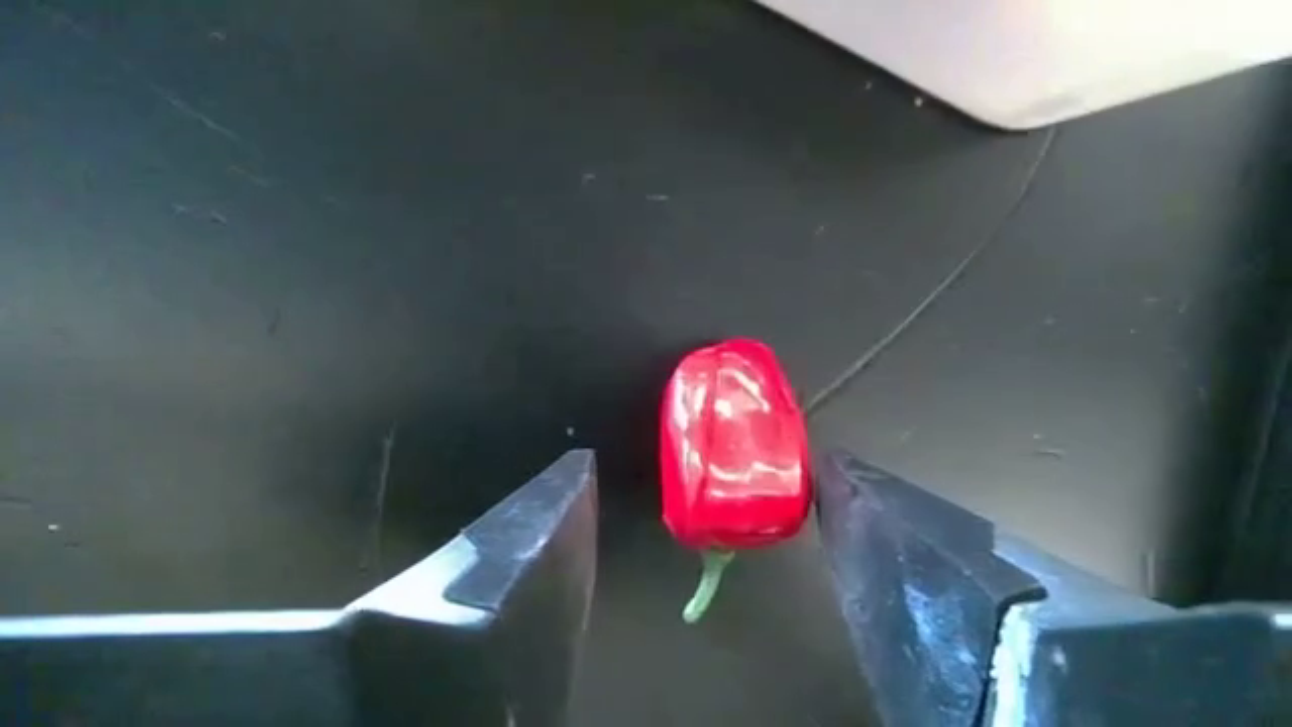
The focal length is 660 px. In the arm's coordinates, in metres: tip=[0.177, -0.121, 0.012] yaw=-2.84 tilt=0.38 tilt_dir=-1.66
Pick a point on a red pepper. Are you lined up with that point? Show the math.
Red pepper: at (735, 471)
Spot straight below the gripper: (719, 476)
Gap right in the image ≈ 0.003 m
Gap up in the image ≈ 0.000 m
Image right, in the arm's axes = (cos(yaw), sin(yaw)) = (cos(-2.84), sin(-2.84)) = (-0.955, -0.297)
Image up, in the arm's axes = (-sin(yaw), cos(yaw)) = (0.297, -0.955)
Move = gap right × image right + gap up × image up = 0.003 × (-0.955, -0.297) + 0.000 × (0.297, -0.955) = (-0.003, -0.001) m
Goal = tip + move = (0.177, -0.121) + (-0.003, -0.001) = (0.174, -0.122) m
Distance to move = √((-0.003)² + (-0.001)²) = 0.003 m
Lined up (within 0.02 m)? 0.003 < 0.02, so yes
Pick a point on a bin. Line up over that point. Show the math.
Bin: at (1008, 51)
Spot straight below the gripper: (719, 476)
Gap right in the image ≈ 0.049 m
Gap up in the image ≈ 0.072 m
Image right, in the arm's axes = (cos(yaw), sin(yaw)) = (cos(-2.84), sin(-2.84)) = (-0.955, -0.297)
Image up, in the arm's axes = (-sin(yaw), cos(yaw)) = (0.297, -0.955)
Move = gap right × image right + gap up × image up = 0.049 × (-0.955, -0.297) + 0.072 × (0.297, -0.955) = (-0.025, -0.083) m
Goal = tip + move = (0.177, -0.121) + (-0.025, -0.083) = (0.152, -0.204) m
Distance to move = √((-0.025)² + (-0.083)²) = 0.087 m
Lined up already (within 0.02 m)? 0.087 ≥ 0.02, so no
